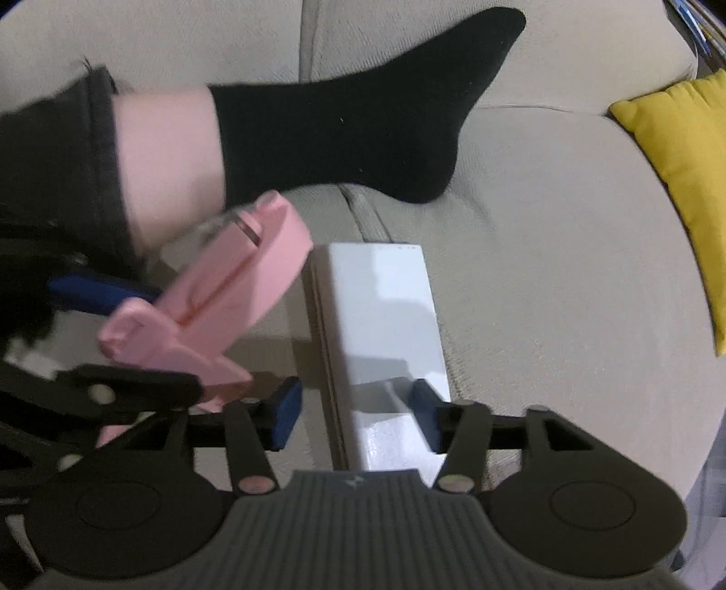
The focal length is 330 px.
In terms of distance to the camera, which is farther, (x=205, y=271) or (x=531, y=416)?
(x=205, y=271)

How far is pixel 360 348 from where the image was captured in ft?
0.490

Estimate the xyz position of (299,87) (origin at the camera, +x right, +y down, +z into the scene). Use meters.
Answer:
(-0.036, -0.134, 0.175)

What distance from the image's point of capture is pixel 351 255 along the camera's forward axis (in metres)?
0.162

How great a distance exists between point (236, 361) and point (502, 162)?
261 mm

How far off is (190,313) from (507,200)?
23.9 cm

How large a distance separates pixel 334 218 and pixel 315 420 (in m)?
0.123

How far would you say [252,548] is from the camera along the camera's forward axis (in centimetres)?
3.8

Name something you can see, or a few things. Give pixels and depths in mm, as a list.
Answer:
- glossy white box [386, 313]: 157 mm

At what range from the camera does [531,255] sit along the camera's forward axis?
0.235 m

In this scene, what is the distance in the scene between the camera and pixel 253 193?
190 millimetres

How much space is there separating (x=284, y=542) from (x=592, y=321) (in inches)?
11.30

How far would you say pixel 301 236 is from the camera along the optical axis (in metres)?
0.131

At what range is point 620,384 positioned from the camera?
0.232 metres

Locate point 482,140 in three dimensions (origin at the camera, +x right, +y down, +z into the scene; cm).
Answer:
(11.2, -14.9, 26.4)

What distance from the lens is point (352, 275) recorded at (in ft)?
0.520

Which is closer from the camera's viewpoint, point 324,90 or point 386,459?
point 386,459

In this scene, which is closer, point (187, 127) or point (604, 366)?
point (187, 127)
